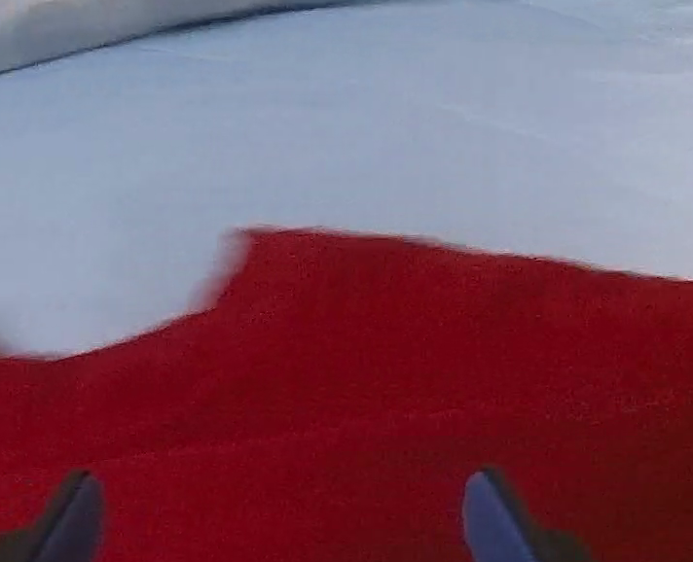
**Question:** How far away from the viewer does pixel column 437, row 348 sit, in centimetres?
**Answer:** 22.1 centimetres.

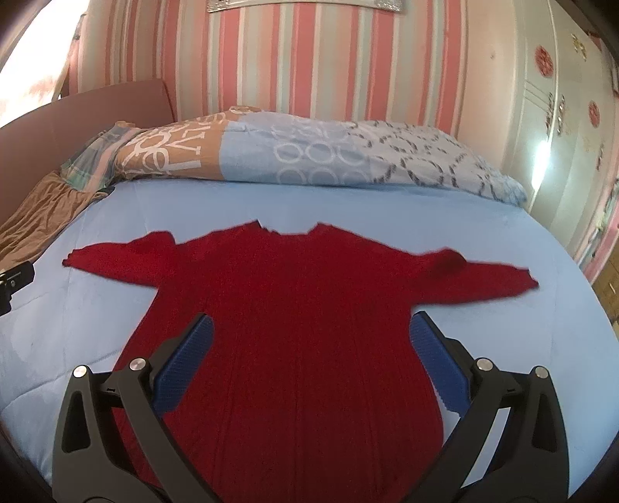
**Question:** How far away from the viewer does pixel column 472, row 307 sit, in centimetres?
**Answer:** 35.6 centimetres.

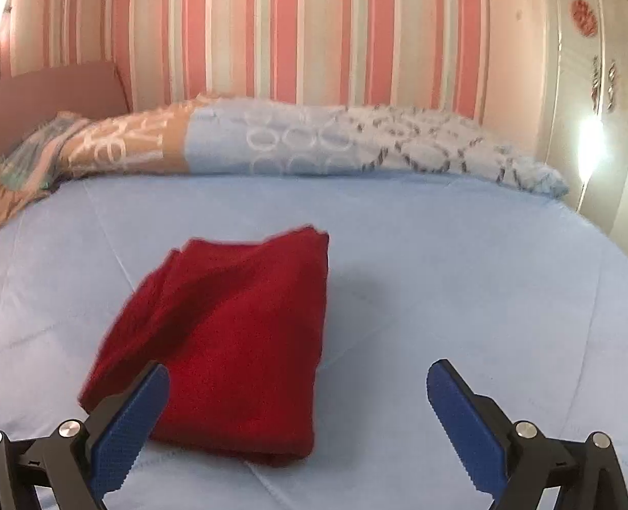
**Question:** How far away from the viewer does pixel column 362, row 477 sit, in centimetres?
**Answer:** 20.7 centimetres.

